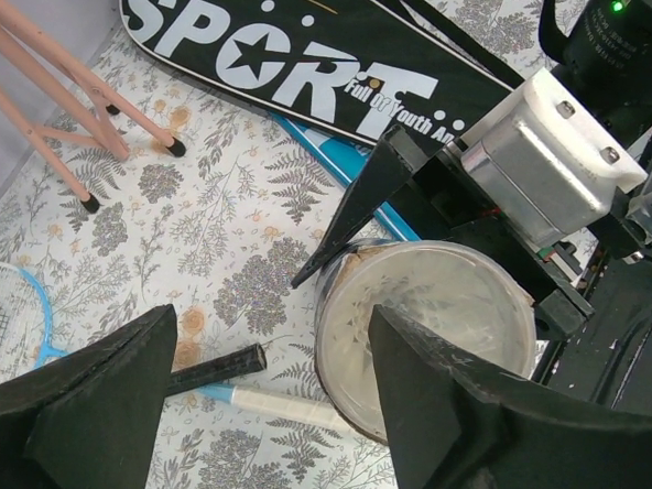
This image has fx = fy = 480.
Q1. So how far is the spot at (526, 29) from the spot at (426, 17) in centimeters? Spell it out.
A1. Twelve centimetres

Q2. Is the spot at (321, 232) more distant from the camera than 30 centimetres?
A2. Yep

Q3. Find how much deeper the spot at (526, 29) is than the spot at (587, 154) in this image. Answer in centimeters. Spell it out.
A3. Forty-six centimetres

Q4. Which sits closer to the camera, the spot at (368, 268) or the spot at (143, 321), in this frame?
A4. The spot at (143, 321)

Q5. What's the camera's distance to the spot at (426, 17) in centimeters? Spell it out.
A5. Sixty-three centimetres

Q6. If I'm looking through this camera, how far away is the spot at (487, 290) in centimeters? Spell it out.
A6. Fifteen centimetres

